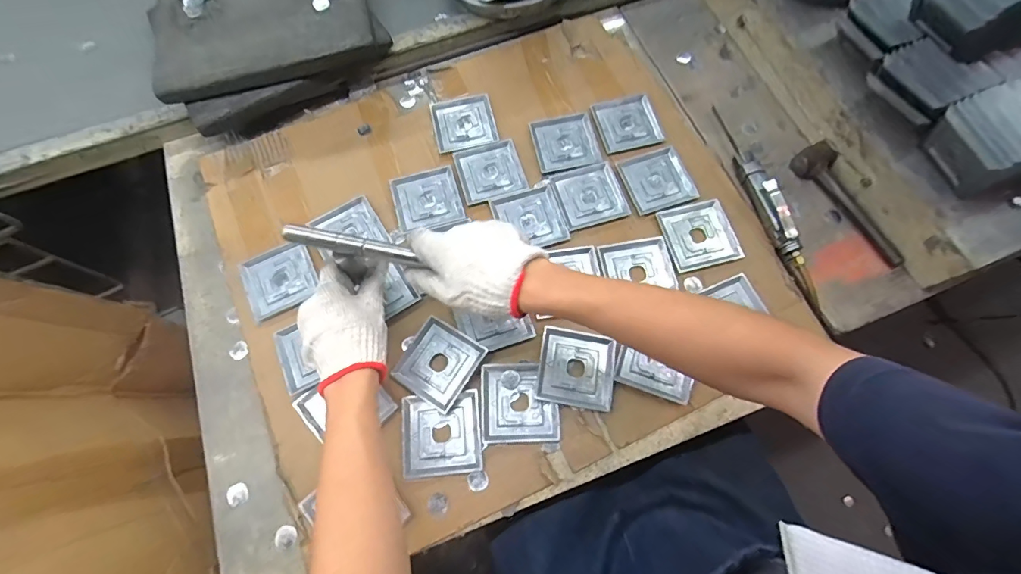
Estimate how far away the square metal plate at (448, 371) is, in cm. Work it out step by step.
Opposite edges: (459, 330), (418, 396)
Real size across the line of sight ≈ 9.4 cm
Size in the image = √((459 - 418)² + (396 - 330)²) = 78 px
Focal length ≈ 450 px
Distance from the camera = focal length × real size / size in the image = 450 × 9.4 / 78 = 54.2 cm
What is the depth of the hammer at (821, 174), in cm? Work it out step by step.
Opposite edges: (795, 153), (903, 262)
Real size across the line of sight ≈ 20.7 cm
Size in the image = √((903 - 795)² + (262 - 153)²) = 153 px
Distance from the camera = focal length × real size / size in the image = 450 × 20.7 / 153 = 60.9 cm
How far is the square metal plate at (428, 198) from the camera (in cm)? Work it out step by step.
Opposite edges: (395, 211), (460, 193)
Real size across the line of sight ≈ 9.5 cm
Size in the image = √((460 - 395)² + (211 - 193)²) = 67 px
Distance from the camera = focal length × real size / size in the image = 450 × 9.5 / 67 = 63.8 cm
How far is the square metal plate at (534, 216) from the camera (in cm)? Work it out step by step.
Opposite edges: (494, 218), (555, 197)
Real size across the line of sight ≈ 9.0 cm
Size in the image = √((555 - 494)² + (218 - 197)²) = 65 px
Distance from the camera = focal length × real size / size in the image = 450 × 9.0 / 65 = 62.3 cm
